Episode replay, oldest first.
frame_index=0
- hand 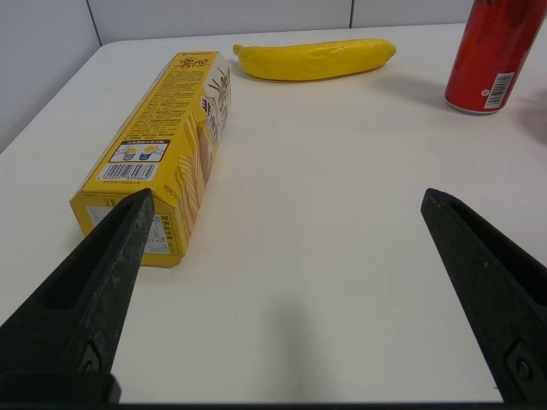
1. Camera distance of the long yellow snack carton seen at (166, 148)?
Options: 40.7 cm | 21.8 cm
21.8 cm
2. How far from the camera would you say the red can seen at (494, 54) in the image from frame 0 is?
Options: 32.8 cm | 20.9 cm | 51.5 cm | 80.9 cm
32.8 cm
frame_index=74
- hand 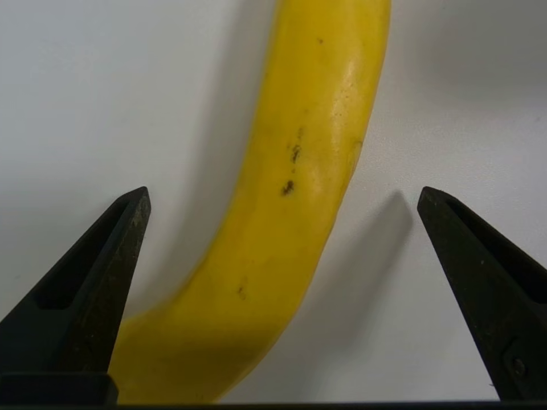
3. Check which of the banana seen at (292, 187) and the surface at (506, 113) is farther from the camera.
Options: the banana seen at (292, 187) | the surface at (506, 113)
the surface at (506, 113)
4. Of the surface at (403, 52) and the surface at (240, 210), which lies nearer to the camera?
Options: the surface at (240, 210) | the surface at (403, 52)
the surface at (240, 210)
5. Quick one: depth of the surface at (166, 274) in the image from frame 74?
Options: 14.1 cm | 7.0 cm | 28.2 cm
14.1 cm
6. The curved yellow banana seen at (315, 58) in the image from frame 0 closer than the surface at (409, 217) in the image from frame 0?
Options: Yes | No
No
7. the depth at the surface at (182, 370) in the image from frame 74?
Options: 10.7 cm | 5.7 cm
10.7 cm
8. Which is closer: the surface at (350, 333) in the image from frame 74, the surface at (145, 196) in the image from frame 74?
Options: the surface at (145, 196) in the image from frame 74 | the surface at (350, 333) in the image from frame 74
the surface at (145, 196) in the image from frame 74
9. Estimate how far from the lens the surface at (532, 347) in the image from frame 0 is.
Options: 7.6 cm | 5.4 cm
7.6 cm
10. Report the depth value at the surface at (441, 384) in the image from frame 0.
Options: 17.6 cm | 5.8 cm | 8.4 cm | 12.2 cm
17.6 cm
